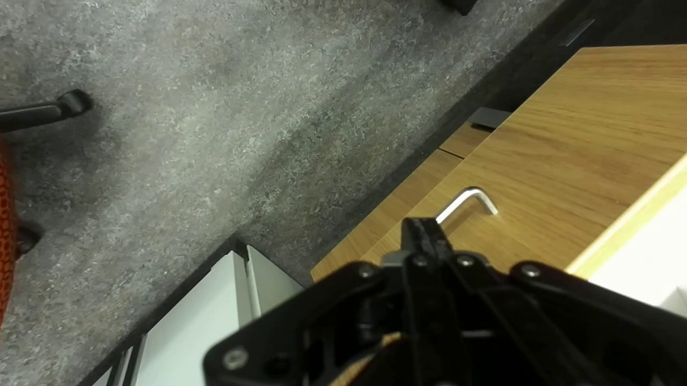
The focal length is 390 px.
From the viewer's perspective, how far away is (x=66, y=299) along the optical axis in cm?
96.6

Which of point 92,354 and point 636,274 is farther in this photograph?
point 92,354

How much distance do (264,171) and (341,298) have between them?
921 millimetres

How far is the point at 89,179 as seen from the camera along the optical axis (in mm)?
894

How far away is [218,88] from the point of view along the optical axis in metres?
0.909

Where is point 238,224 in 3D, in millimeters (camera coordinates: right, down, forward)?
(-278, 79, 1027)

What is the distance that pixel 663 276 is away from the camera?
411mm

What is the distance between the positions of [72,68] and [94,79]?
1.68 inches

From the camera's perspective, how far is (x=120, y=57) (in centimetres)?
83.8

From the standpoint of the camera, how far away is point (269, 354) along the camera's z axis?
0.088 meters

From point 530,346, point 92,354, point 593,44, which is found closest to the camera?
point 530,346

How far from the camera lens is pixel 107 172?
900 mm

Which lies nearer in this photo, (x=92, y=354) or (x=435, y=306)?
(x=435, y=306)

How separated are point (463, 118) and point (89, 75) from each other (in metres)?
0.919

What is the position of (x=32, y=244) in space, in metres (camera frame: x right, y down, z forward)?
(-0.706, 0.113, 0.890)

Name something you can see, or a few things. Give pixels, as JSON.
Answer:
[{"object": "handle", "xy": [465, 198]}]

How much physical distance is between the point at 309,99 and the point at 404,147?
11.71 inches

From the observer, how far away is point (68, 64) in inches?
32.18
